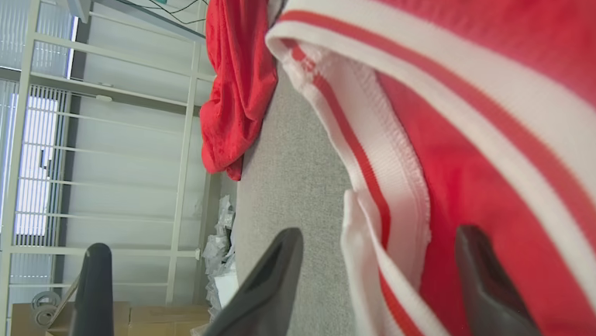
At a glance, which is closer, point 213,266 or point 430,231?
point 430,231

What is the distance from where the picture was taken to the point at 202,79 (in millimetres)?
2603

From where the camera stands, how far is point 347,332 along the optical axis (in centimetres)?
18.0

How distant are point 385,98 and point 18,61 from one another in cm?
272.0

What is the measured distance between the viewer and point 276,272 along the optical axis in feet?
0.286

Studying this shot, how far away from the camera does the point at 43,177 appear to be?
7.839 ft

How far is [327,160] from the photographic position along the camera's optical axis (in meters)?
0.208

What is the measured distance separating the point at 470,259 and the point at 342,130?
5.4 cm

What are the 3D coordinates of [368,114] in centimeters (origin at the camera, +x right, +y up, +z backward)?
(2.1, 1.6, -11.2)

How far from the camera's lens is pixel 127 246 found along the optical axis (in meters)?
2.484

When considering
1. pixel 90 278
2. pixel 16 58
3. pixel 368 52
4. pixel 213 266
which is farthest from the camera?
pixel 16 58

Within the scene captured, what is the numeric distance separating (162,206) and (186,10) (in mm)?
1166

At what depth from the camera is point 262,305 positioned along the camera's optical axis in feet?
0.259

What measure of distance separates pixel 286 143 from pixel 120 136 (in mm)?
2444

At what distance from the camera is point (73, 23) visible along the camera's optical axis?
2387 millimetres

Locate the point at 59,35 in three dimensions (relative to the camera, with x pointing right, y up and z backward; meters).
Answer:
(-1.268, 0.707, -2.393)

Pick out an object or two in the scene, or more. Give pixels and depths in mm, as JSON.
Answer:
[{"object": "striped hem", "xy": [382, 150], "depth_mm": 112}]

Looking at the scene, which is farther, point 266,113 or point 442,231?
point 266,113
